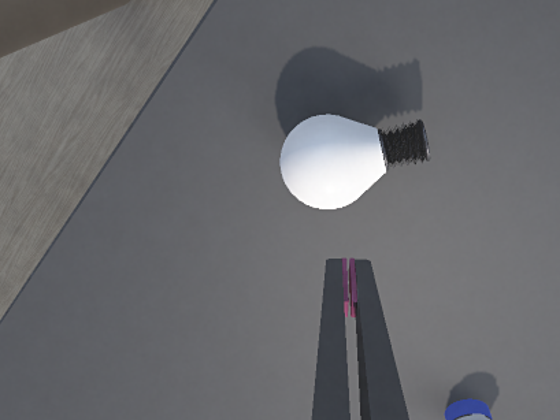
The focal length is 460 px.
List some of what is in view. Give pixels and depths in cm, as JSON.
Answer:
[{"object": "bulb", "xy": [344, 158], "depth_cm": 24.3}]

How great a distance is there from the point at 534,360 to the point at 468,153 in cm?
22.4

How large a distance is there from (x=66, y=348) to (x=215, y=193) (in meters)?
0.22

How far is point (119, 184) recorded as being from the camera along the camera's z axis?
0.33 meters

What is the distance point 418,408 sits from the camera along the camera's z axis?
439 mm

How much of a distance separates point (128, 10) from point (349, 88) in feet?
2.90

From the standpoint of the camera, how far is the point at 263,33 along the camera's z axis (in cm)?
26.1

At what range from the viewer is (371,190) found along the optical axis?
0.31 m

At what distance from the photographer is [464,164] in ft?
0.96

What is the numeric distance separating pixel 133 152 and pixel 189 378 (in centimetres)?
23.3

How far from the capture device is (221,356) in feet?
1.38

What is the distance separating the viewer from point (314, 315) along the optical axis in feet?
1.25

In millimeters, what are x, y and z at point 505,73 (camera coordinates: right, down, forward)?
(135, -82, 257)

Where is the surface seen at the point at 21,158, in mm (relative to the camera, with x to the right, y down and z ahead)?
(-651, -134, 1234)

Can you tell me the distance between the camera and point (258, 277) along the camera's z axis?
364 mm
